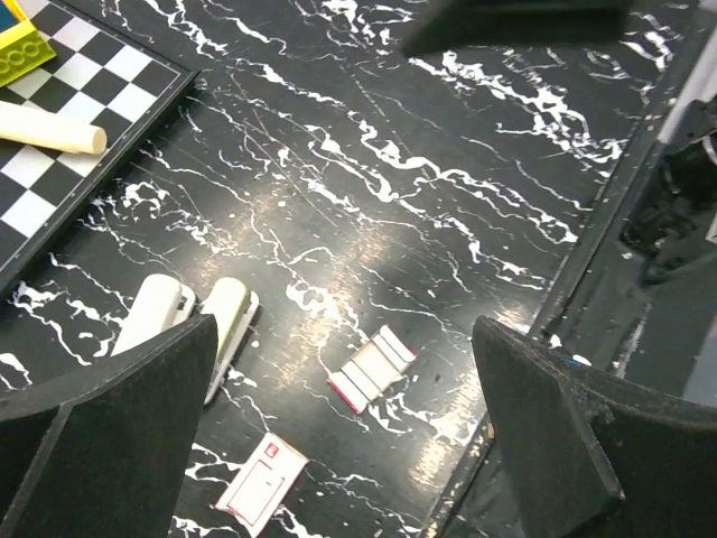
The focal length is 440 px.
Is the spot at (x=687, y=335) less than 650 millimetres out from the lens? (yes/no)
Yes.

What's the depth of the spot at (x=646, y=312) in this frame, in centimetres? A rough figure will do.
Somewhere near 40 centimetres.

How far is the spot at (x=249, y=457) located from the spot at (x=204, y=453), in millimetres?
Estimated: 37 millimetres.

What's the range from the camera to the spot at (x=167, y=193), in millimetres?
Close to 427 millimetres.

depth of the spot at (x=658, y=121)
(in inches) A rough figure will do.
Depth: 18 inches.

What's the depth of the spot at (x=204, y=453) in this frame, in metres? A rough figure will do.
Depth: 0.36 metres.

